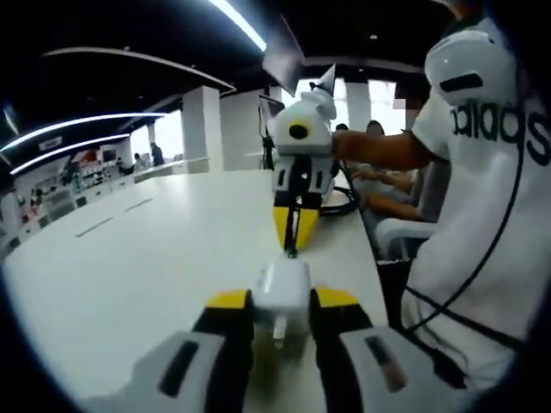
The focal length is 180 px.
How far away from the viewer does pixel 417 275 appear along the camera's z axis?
23.4 cm

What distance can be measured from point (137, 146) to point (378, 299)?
7233 millimetres

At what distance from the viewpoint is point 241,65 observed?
10.125ft

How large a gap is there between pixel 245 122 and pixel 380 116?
3610 mm

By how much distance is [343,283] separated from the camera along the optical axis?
14.4cm

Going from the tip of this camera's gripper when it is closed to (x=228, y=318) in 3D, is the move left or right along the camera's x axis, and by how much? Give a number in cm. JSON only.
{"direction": "left", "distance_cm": 2.1}

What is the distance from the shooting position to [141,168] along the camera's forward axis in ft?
9.298

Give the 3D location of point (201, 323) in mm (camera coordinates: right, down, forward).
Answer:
(-35, 54, 65)

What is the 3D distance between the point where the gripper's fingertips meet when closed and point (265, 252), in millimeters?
80

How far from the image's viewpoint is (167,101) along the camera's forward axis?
12.461ft

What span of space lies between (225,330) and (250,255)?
139 mm

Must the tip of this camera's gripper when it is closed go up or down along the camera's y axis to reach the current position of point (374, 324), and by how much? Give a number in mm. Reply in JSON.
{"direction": "down", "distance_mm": 34}

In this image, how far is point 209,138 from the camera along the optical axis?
404.1 centimetres

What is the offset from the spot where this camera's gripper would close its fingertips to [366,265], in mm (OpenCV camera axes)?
(91, 10, 37)

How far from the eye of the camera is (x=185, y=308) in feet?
0.396

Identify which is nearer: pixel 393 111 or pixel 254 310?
pixel 254 310

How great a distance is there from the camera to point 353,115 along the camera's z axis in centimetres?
381.4

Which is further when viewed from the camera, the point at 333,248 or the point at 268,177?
the point at 268,177

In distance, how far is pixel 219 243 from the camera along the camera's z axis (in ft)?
0.741

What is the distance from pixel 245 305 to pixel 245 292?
0.62 inches

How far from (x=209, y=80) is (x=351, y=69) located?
11.384 feet

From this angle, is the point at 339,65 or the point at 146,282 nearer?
the point at 146,282

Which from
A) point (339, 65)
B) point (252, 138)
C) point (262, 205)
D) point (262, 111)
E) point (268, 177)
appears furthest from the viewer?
point (252, 138)

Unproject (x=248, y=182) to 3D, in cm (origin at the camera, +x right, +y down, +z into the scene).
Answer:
(-9.8, -7.5, 58.2)

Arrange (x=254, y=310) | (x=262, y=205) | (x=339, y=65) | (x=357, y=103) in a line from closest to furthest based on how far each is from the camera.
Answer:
(x=254, y=310) < (x=262, y=205) < (x=339, y=65) < (x=357, y=103)

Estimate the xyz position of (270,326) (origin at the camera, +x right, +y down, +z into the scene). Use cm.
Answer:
(-0.5, 7.3, 9.3)

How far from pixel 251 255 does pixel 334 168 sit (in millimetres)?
159
